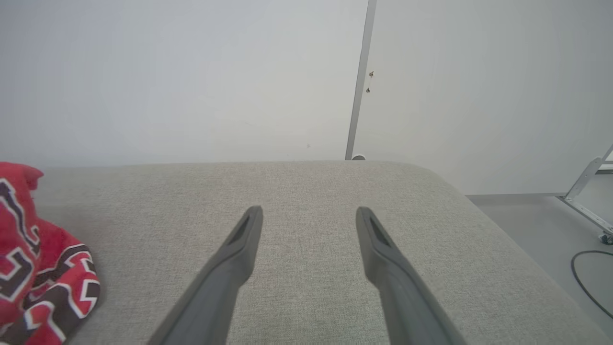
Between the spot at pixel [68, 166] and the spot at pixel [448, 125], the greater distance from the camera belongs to the spot at pixel [448, 125].
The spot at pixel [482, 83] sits sixty-one centimetres from the camera.
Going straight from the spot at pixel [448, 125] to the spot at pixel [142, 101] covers seventy-six centimetres.
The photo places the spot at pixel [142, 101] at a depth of forty-eight centimetres.
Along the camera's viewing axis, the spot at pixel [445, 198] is thirty-four centimetres out.
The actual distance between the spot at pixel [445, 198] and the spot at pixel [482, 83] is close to forty-eight centimetres.
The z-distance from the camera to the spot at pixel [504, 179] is eighty-one centimetres.
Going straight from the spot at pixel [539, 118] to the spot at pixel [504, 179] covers twenty-two centimetres.
